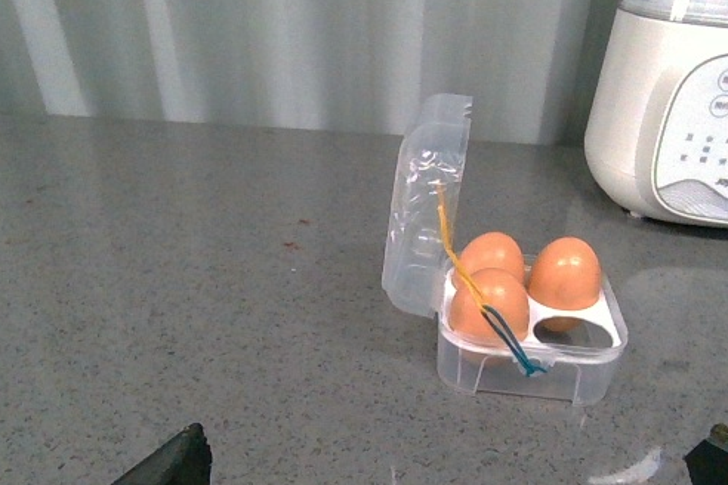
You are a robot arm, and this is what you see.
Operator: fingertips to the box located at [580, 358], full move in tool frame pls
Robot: You'd move 8.6 cm right, 9.9 cm down and 17.7 cm forward.
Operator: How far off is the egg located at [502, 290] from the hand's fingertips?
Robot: My estimate: 21.2 cm.
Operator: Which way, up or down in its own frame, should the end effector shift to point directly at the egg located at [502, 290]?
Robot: Go down.
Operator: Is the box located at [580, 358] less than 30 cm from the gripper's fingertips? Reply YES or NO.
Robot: YES
